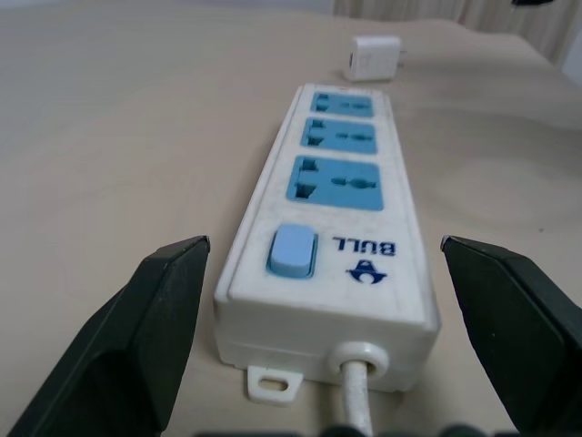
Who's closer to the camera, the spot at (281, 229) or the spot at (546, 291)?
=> The nearer one is the spot at (546, 291).
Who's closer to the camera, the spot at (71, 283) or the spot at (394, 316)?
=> The nearer one is the spot at (394, 316).
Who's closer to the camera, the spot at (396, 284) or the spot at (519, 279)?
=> The nearer one is the spot at (519, 279).
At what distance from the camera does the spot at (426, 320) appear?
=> It's roughly 8.9 centimetres from the lens.
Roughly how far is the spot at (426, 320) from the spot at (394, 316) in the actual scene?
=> Somewhere around 0.9 centimetres.
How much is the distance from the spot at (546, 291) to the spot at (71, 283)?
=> Roughly 14.4 centimetres.
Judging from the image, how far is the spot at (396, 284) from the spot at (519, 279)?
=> It's about 3.1 centimetres.
